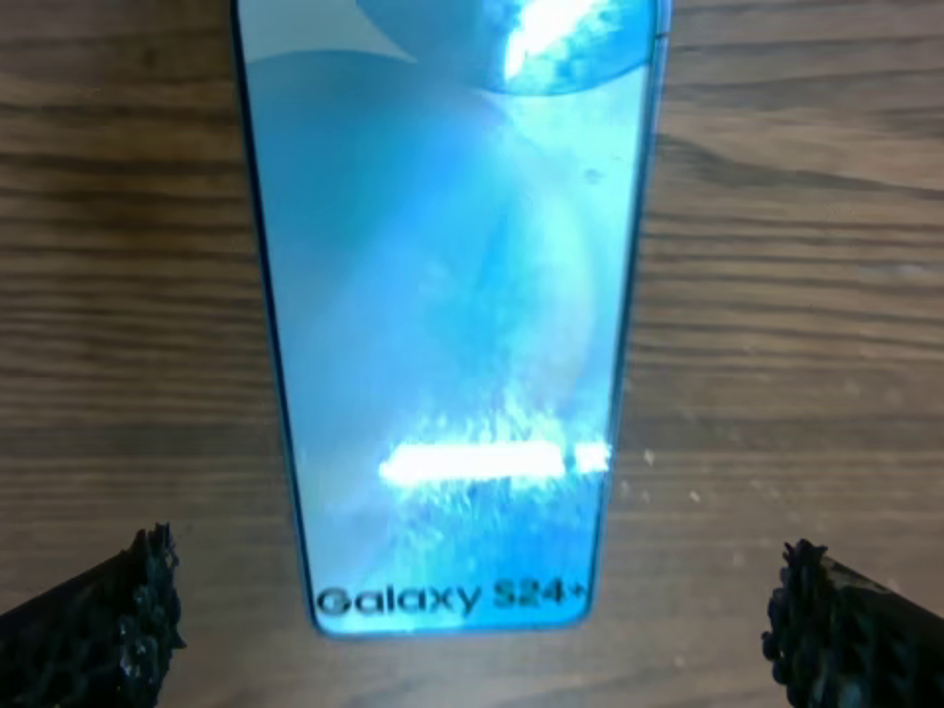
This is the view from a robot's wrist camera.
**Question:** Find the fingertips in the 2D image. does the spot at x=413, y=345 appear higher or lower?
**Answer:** higher

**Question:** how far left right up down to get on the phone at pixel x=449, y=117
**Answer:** left: 0.5 cm, up: 6.0 cm

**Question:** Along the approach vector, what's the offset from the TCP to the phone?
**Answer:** roughly 5.0 cm

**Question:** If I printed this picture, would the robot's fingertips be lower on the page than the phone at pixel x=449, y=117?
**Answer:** yes

